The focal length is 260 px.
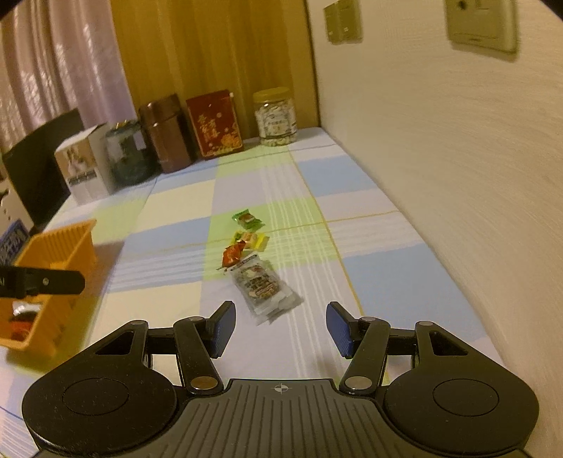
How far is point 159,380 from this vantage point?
2.15 inches

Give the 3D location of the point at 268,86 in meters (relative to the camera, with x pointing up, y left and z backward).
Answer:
(0.424, 0.031, -0.617)

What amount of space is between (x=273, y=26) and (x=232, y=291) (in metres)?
0.649

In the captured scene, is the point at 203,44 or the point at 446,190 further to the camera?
the point at 203,44

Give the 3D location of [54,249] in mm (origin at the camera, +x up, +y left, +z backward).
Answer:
(-12, 465, -395)

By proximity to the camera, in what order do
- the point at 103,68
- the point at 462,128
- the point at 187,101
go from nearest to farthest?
the point at 462,128 → the point at 187,101 → the point at 103,68

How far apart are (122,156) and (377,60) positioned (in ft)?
2.010

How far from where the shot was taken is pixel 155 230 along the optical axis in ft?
1.434

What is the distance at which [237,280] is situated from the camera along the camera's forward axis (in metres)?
0.294

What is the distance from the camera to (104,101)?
3.804 feet

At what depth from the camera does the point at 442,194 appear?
26.1 cm

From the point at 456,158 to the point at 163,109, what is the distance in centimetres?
60.7

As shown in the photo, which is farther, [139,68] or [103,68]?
[103,68]

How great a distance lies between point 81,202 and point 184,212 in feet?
1.379

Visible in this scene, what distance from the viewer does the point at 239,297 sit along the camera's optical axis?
0.979 ft

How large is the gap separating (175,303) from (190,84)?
57.7 cm

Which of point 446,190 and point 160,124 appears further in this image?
point 160,124

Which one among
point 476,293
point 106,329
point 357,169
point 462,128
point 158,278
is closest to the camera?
point 462,128

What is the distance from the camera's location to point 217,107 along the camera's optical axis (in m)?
0.553

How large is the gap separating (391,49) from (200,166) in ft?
1.663

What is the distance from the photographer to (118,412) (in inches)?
1.60

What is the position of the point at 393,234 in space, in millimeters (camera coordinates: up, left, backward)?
(13, -155, -336)

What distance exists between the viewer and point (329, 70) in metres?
0.514
